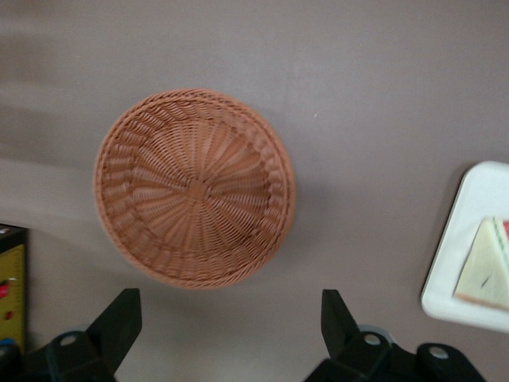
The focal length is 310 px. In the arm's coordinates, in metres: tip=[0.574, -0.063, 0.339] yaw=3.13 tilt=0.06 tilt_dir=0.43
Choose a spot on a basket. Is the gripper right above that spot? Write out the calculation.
Basket: pixel (195, 189)
Going straight down, the gripper lands at: (258, 189)
Error right in the picture ≈ -0.099 m
Error up in the picture ≈ 0.001 m
Picture right, in the arm's axes = (cos(yaw), sin(yaw)) = (cos(3.13), sin(3.13)) = (-1.000, 0.012)
Picture up, in the arm's axes = (-sin(yaw), cos(yaw)) = (-0.012, -1.000)
Move = error right × picture right + error up × picture up = -0.099 × (-1.000, 0.012) + 0.001 × (-0.012, -1.000) = (0.099, -0.002) m
New position = tip + move = (0.574, -0.063) + (0.099, -0.002) = (0.673, -0.065) m
Length of the move = √(0.099² + (-0.002)²) = 0.099 m
Lined up (within 0.02 m)? 0.099 ≥ 0.02, so no
